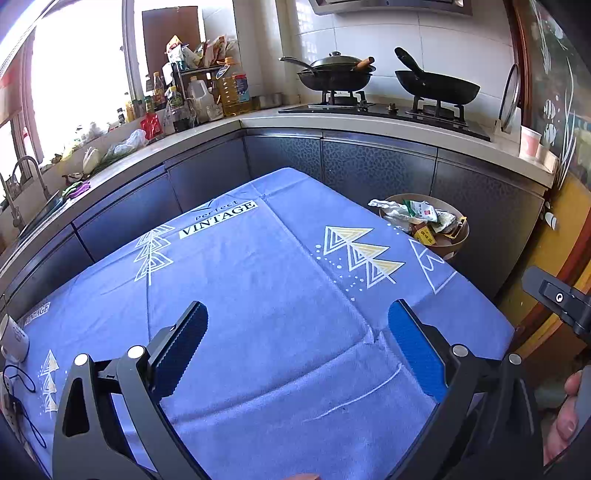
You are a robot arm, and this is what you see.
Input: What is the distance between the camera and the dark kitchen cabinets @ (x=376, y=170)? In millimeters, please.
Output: 639mm
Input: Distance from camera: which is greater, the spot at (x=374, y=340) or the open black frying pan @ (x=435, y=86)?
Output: the open black frying pan @ (x=435, y=86)
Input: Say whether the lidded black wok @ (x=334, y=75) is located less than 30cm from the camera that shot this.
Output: no
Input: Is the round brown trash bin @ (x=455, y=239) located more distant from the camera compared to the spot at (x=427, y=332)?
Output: yes
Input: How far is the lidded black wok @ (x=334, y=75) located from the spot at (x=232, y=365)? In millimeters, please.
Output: 871mm
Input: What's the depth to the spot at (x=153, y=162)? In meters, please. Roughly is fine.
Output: 0.61m
